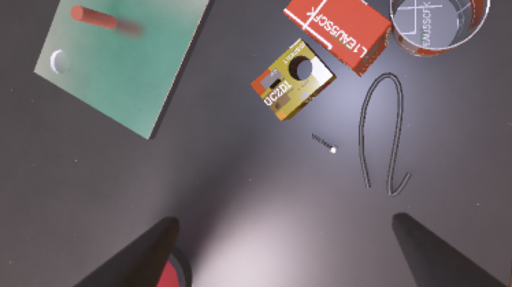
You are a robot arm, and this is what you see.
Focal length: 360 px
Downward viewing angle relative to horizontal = 70°
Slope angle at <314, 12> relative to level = 0°
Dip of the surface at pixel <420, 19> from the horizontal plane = 0°
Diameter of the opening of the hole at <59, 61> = 3 centimeters
